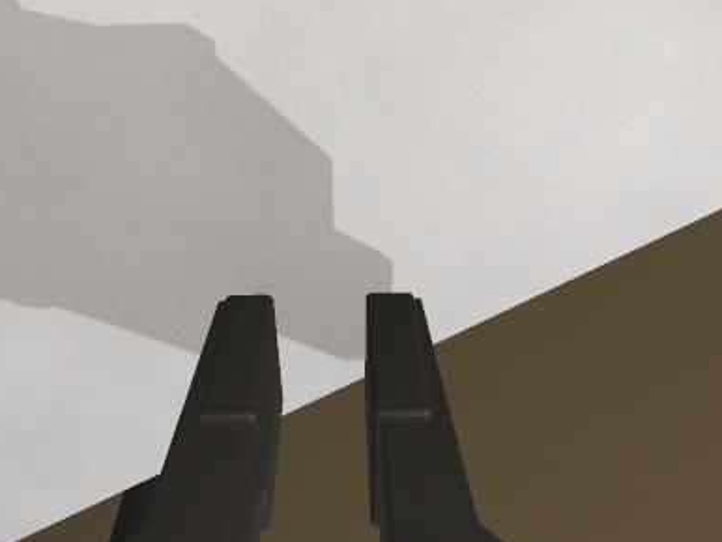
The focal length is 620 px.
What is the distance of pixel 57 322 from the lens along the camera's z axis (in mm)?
103

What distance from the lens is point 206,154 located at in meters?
0.085

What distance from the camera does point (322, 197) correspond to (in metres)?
0.090

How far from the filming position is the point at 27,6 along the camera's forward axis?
0.235 feet

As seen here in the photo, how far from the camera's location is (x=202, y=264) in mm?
97

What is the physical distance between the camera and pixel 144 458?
126 millimetres

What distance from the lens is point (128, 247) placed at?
0.309 feet

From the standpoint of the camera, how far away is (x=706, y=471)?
41.6 cm
